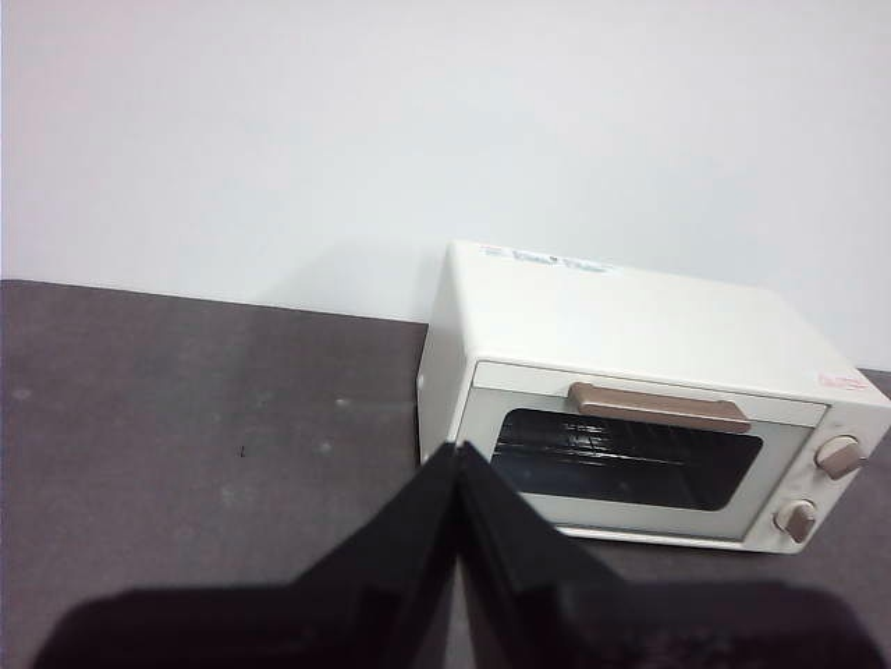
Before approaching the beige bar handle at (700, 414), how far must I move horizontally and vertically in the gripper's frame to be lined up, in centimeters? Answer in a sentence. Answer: The alignment correction needed for the beige bar handle at (700, 414) in gripper coordinates is 17.7 centimetres to the right and 14.5 centimetres down.
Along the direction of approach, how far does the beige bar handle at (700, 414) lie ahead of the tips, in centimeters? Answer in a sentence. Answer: The beige bar handle at (700, 414) is 30.8 centimetres ahead.
